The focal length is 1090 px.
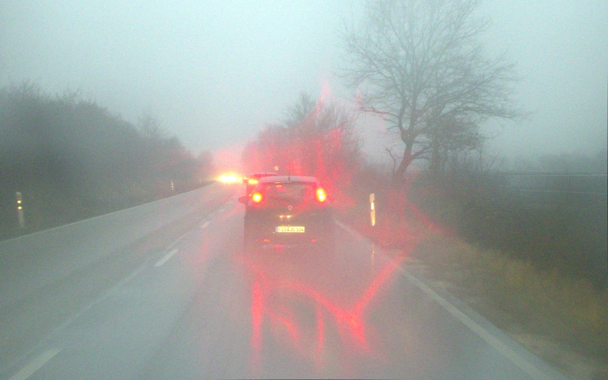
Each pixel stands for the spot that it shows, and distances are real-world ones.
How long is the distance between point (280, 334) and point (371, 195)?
36.0 ft

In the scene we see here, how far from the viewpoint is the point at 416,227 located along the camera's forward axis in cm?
2558

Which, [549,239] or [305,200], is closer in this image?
[305,200]

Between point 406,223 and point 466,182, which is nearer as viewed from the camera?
point 406,223

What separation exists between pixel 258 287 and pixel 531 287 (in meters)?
6.08

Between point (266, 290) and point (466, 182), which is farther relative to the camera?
point (466, 182)

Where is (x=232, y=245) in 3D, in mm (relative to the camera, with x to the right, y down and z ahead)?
(-1208, 1021, 18822)

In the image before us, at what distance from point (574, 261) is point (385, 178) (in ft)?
25.2

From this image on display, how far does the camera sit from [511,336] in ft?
34.7

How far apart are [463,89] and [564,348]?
140 feet

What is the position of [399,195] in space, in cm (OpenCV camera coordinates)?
(262, 24, 2917)

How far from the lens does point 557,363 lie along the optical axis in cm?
902

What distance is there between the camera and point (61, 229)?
29.0 meters

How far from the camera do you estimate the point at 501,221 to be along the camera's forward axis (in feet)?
91.9

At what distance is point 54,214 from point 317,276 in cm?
1221

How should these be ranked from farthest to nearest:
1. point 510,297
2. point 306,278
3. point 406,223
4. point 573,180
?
point 406,223
point 573,180
point 306,278
point 510,297

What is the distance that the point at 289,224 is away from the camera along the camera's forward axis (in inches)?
734

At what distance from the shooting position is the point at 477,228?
30887 mm

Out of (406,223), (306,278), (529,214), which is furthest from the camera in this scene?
(406,223)

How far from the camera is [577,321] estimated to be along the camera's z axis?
11.0 metres

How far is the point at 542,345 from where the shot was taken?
996cm

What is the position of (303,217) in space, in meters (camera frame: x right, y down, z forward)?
(0.02, 0.53, 18.60)

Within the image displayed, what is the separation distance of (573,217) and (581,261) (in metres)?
0.92
